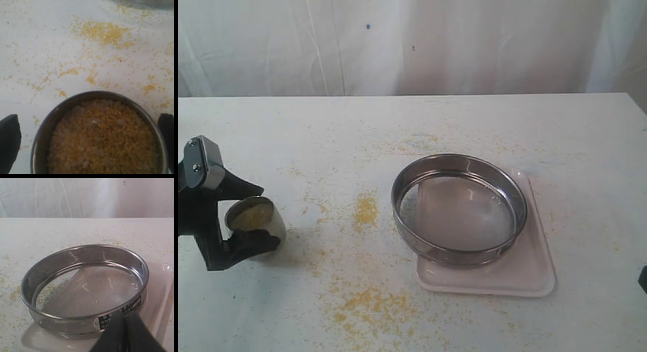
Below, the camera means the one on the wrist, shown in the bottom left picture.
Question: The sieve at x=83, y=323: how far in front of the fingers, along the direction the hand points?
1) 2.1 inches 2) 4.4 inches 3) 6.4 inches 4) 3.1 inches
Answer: 3

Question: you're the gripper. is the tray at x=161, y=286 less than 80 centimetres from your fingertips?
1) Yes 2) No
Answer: 1

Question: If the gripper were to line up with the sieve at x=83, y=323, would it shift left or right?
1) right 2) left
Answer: 2

